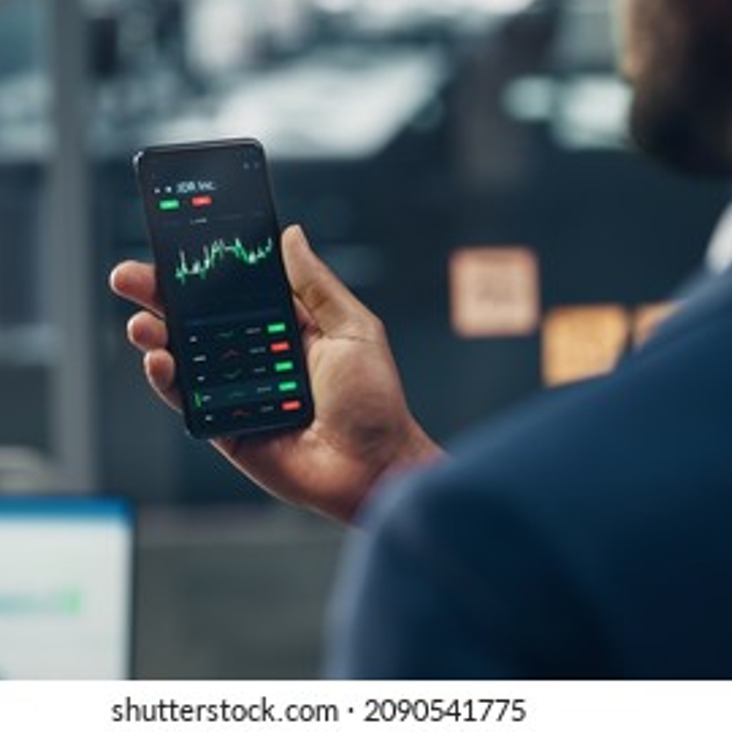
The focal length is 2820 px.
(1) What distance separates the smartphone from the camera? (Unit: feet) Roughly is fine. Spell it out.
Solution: Five feet
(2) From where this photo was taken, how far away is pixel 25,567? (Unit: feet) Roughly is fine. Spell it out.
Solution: Six feet
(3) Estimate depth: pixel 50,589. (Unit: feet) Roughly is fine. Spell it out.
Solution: Six feet
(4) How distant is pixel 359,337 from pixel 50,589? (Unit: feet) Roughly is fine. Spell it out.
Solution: One foot
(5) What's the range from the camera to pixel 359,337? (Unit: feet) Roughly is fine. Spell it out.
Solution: Five feet
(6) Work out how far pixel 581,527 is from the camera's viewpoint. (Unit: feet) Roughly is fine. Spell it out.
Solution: Three feet
